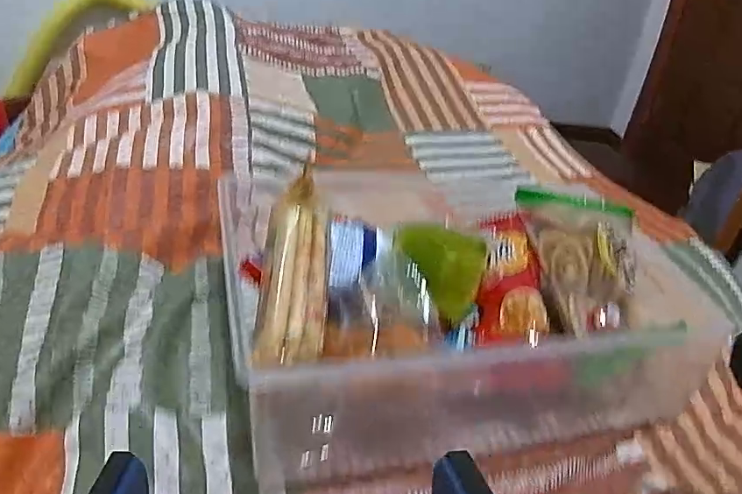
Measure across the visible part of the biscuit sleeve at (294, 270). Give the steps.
True span ≈ 2.6 cm
Edge pixels: (263, 267), (328, 275)
Apparent span = sqrt((328 - 263)^2 + (275 - 267)^2) = 65 px
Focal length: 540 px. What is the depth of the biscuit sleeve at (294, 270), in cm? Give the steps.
Depth = focal length * true span / apparent span = 540 * 2.6 / 65 = 21.6 cm
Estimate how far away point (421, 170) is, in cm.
54.1
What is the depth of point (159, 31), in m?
0.61
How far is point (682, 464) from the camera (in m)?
0.24
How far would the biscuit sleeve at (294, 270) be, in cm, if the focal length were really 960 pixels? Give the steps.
Depth = focal length * true span / apparent span = 960 * 2.6 / 65 = 38.4 cm
